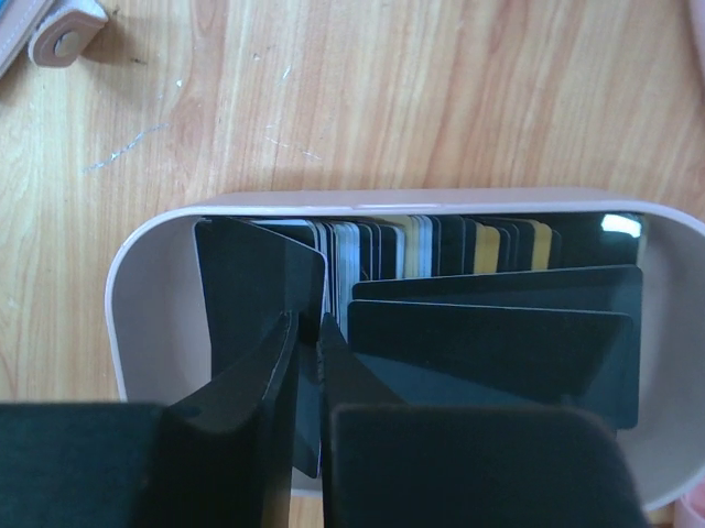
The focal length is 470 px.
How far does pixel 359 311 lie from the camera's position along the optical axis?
0.506 feet

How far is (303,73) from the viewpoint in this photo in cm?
16.5

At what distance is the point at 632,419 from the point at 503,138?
10.0 centimetres

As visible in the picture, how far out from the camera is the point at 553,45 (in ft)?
0.510

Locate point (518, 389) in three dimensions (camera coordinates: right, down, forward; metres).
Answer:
(0.053, 0.041, 0.155)

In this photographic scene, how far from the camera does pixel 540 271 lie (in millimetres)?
146

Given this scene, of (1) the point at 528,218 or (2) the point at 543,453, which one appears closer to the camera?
(2) the point at 543,453

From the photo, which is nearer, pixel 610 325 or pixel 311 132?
pixel 610 325

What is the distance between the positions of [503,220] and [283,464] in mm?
94

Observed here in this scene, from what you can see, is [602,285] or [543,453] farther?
[602,285]

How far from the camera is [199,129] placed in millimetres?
174

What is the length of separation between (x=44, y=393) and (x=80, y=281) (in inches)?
2.52

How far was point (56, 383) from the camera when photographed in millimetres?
213

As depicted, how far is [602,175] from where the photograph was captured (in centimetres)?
16.5

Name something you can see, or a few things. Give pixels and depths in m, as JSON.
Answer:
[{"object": "oval pink-rimmed tray", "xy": [140, 286], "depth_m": 0.162}]

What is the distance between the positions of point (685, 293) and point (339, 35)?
14.0cm

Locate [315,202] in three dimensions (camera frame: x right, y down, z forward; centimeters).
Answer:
(-1.1, -1.9, 14.5)

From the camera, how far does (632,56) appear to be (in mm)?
154
